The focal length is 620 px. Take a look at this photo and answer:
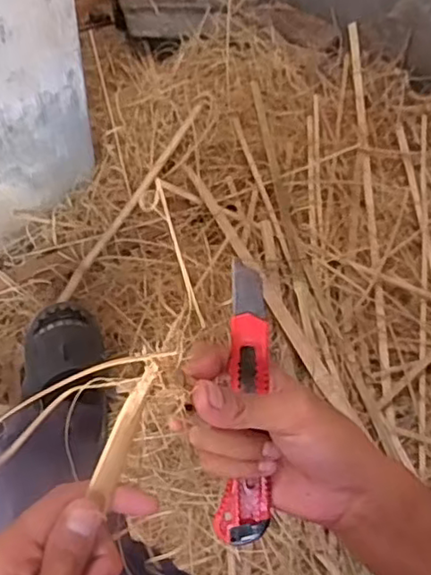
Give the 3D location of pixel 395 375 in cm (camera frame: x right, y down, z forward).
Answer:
(28.2, 15.0, 105.1)

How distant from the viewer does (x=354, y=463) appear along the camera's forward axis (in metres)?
0.351

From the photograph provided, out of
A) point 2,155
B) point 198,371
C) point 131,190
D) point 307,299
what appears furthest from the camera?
point 131,190

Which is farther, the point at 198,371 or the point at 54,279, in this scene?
the point at 54,279

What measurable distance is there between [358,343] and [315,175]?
35.2 cm

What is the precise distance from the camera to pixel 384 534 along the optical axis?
1.200 ft

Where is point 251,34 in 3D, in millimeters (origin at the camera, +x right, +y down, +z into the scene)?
(59, -503, 1364)

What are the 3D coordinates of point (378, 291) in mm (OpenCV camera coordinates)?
(268, 16, 1126)

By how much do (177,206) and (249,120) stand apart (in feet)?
0.795

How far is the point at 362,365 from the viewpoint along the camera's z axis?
1039 millimetres

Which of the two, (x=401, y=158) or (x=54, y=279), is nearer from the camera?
(x=54, y=279)

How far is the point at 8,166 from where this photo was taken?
1003mm

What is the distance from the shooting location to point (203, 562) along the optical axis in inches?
33.85

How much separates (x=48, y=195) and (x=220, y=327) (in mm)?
402

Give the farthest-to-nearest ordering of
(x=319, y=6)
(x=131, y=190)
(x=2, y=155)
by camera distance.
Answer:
(x=319, y=6) > (x=131, y=190) > (x=2, y=155)

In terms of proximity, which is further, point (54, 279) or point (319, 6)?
point (319, 6)

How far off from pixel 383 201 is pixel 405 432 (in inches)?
17.82

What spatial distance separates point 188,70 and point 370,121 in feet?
1.225

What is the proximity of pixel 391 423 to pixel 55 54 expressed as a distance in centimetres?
75.3

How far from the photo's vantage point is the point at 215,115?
4.103 feet

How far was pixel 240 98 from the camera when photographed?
1316mm

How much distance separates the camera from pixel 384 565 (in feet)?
1.227

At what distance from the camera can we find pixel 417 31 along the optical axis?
137.2 cm
